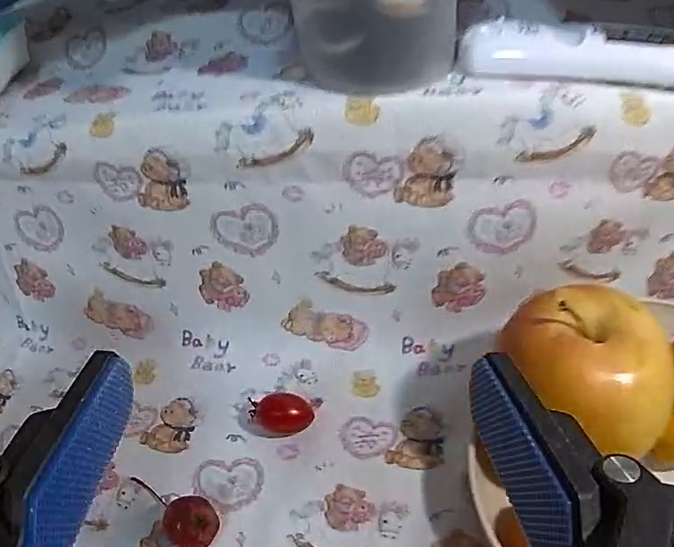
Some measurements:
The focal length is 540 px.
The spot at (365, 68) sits twenty-three centimetres from the camera.
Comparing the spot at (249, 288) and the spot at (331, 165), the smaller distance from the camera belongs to the spot at (331, 165).
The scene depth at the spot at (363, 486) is twenty-five centimetres.
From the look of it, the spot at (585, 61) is twenty-two centimetres from the camera.
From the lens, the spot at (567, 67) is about twenty-two centimetres away.
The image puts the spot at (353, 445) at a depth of twenty-seven centimetres.
